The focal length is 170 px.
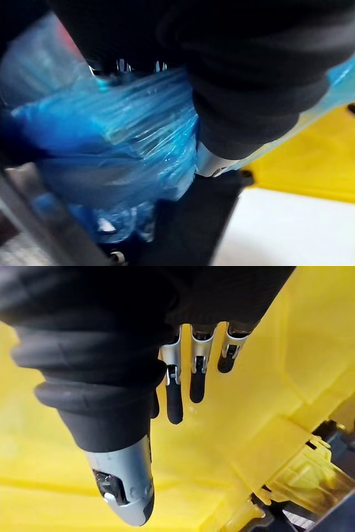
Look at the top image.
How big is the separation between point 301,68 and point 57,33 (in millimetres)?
132

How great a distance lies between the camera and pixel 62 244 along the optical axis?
7.4cm

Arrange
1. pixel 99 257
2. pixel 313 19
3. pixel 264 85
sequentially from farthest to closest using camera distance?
1. pixel 99 257
2. pixel 264 85
3. pixel 313 19

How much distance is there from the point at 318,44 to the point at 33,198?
0.384 feet

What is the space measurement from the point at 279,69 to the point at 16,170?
10.9 cm

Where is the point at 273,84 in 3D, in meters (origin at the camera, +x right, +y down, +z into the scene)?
(0.033, -0.020, 0.061)

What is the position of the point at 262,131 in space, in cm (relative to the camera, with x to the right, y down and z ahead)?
(4.0, -0.4, 8.3)

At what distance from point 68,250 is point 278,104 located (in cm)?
11.0

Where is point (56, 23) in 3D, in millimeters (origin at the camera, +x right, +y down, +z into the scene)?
(-76, -70, 102)

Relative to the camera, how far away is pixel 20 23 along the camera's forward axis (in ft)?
0.343

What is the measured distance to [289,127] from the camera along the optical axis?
0.085 meters

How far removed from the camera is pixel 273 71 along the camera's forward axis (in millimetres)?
57

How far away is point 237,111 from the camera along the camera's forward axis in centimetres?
7.6

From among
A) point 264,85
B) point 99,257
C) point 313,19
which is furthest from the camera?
point 99,257

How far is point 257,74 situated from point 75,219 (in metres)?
0.107

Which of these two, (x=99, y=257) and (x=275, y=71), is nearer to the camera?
(x=275, y=71)

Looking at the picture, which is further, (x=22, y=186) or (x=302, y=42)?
(x=22, y=186)

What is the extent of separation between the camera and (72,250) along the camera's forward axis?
0.078 metres

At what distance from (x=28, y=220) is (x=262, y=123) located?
0.107 metres

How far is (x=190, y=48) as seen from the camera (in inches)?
2.58

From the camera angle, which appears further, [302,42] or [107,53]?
[107,53]

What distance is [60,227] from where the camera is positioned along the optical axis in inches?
2.99

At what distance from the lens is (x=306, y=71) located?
5.6 cm
